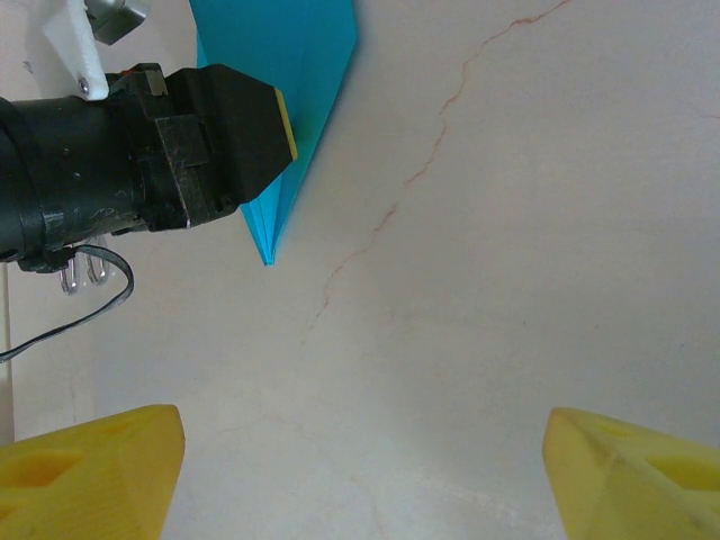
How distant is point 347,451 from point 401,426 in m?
0.04

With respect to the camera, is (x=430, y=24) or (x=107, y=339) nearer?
(x=430, y=24)

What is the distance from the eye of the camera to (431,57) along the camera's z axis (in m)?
0.20

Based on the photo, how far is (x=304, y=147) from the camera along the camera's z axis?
0.805 ft

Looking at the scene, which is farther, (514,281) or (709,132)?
(514,281)

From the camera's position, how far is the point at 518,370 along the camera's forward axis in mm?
184

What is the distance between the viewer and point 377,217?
8.79 inches

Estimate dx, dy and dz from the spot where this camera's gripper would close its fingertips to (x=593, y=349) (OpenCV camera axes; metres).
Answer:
(0.088, -0.003, 0.073)

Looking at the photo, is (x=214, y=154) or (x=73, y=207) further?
(x=214, y=154)

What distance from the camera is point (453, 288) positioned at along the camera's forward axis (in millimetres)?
200

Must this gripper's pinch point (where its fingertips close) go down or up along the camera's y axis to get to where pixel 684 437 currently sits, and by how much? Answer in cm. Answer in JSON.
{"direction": "down", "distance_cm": 2.4}

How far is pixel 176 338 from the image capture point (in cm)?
33.9

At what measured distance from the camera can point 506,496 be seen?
189 mm

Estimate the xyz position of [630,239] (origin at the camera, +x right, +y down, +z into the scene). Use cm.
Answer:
(9.8, -1.1, 15.8)

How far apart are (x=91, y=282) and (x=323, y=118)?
1.023ft

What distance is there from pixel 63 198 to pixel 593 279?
0.641ft

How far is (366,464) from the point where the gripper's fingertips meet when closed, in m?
0.16

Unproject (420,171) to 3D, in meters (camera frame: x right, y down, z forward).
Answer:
(0.029, -0.046, 0.208)

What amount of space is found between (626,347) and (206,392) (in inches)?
10.54

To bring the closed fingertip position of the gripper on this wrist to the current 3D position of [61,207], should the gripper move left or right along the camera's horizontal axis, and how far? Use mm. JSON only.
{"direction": "left", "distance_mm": 106}

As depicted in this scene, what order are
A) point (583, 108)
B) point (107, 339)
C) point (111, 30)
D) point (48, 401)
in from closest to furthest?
point (583, 108) < point (111, 30) < point (107, 339) < point (48, 401)

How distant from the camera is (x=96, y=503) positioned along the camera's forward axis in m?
0.07

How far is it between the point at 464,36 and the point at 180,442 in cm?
19.0

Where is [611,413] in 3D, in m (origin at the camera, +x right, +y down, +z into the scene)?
(0.095, 0.054, 0.164)

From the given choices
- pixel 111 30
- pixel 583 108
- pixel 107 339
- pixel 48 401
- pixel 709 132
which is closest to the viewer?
pixel 709 132

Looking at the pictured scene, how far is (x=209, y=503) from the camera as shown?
323mm

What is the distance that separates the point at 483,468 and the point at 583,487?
126 mm
